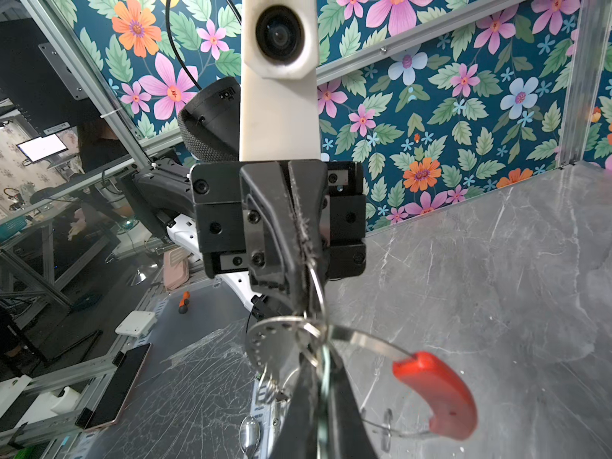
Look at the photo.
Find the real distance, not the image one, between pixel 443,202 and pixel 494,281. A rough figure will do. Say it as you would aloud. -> thirteen inches
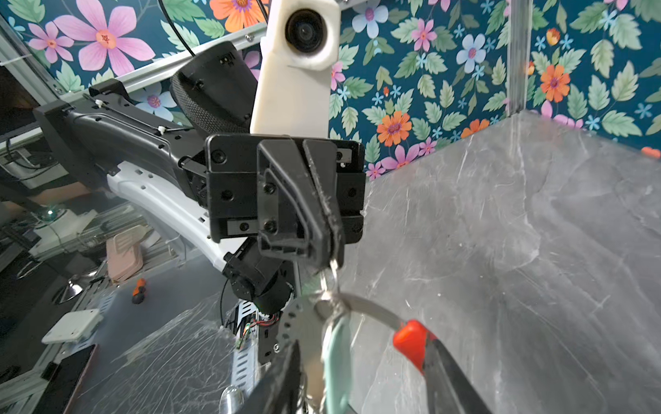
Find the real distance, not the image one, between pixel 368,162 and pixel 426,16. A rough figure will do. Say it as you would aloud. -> fifteen inches
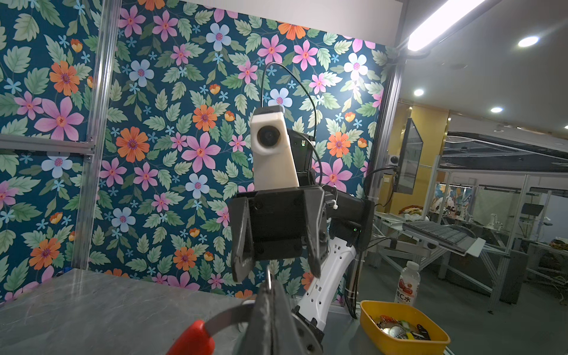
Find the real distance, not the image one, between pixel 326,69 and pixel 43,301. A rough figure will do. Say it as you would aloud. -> forty-three inches
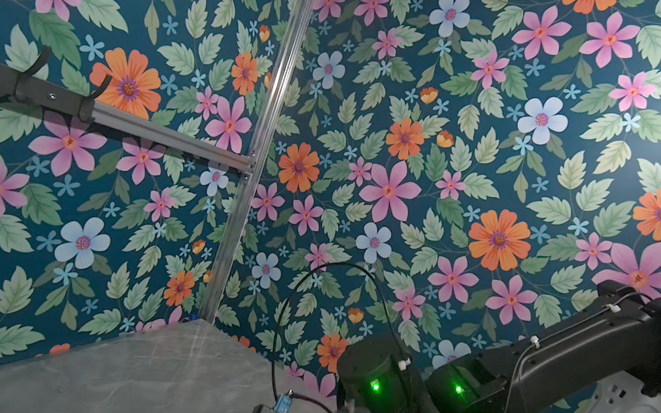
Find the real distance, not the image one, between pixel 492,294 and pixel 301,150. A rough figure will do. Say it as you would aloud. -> twenty-two inches
